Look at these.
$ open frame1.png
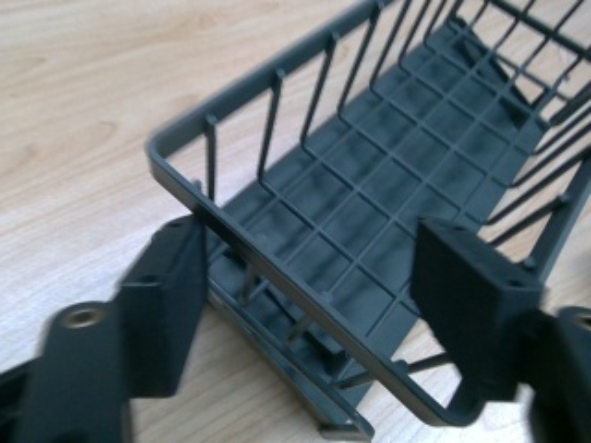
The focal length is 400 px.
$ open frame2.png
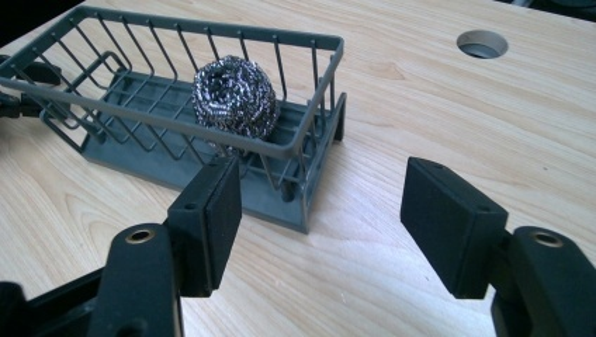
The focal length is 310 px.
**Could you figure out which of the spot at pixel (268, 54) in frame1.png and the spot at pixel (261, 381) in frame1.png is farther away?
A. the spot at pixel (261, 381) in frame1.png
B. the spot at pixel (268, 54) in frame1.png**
B.

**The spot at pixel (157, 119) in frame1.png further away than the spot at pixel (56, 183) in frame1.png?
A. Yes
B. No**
A.

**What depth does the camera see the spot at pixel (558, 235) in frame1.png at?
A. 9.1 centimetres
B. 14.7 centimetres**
A.

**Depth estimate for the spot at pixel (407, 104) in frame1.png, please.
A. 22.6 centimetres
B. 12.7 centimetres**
A.

